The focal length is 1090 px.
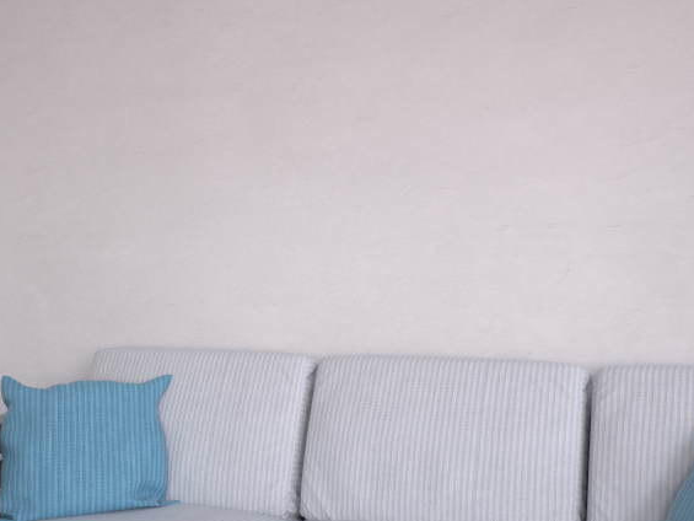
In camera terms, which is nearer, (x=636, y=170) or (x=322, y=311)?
(x=636, y=170)

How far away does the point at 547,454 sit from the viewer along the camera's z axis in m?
2.39

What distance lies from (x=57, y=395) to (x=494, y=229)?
45.0 inches

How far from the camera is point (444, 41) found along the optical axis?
2.71m

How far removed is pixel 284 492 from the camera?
2.61 metres

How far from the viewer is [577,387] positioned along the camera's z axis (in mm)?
2430

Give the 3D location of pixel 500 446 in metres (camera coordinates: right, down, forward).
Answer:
(0.34, 0.41, 2.42)

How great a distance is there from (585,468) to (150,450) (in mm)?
1033

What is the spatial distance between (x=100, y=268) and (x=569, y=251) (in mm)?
1362

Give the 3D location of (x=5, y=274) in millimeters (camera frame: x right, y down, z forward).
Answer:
(-1043, 43, 3300)

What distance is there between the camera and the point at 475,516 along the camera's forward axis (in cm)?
240

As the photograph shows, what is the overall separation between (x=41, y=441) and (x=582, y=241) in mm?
1369

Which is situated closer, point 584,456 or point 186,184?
point 584,456

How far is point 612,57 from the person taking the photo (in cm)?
255

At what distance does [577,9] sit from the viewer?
8.46 ft

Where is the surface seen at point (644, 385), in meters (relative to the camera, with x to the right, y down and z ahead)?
(0.63, 0.26, 2.36)

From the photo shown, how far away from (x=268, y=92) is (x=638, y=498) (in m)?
1.39

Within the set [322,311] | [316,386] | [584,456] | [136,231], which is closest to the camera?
[584,456]

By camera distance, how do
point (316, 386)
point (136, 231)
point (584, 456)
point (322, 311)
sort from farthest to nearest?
1. point (136, 231)
2. point (322, 311)
3. point (316, 386)
4. point (584, 456)

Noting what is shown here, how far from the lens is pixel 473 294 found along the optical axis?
2715 mm

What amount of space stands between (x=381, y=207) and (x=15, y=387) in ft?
3.33

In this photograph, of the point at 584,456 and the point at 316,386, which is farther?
the point at 316,386

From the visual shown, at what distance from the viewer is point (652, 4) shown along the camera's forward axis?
8.24 ft
